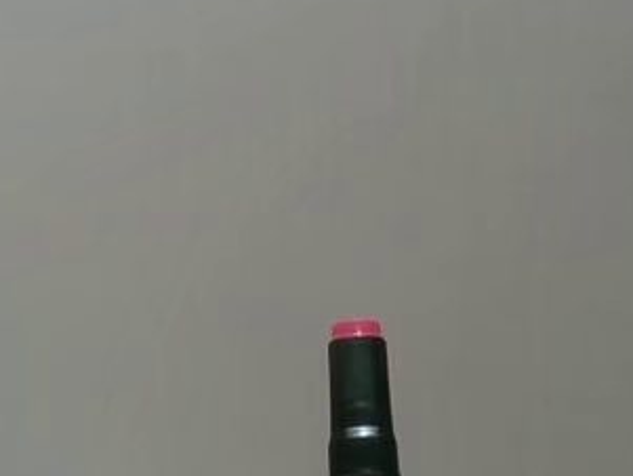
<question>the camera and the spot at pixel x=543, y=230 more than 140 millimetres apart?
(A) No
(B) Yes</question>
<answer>B</answer>
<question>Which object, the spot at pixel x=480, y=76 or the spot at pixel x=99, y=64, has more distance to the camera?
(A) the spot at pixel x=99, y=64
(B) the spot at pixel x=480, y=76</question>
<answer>A</answer>
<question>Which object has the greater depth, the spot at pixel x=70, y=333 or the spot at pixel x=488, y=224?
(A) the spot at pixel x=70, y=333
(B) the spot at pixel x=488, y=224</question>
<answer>A</answer>
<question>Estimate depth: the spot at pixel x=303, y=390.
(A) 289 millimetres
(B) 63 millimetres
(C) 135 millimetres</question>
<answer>A</answer>
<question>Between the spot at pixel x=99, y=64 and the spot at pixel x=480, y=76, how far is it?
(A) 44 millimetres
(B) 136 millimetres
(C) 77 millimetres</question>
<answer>B</answer>
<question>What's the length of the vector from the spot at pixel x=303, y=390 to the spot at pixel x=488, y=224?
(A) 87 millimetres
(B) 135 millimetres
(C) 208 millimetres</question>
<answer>A</answer>
